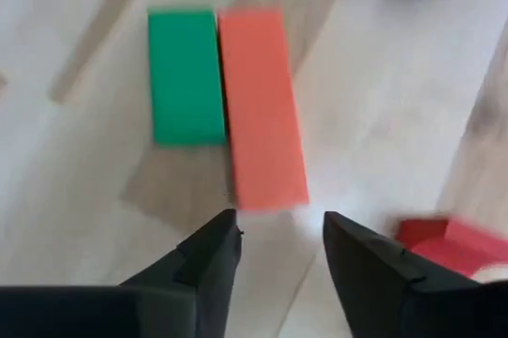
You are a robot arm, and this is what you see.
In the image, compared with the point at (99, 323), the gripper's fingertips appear higher.
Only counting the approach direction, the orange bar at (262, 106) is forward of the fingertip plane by 1.4 in.
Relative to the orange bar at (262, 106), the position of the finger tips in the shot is lower.
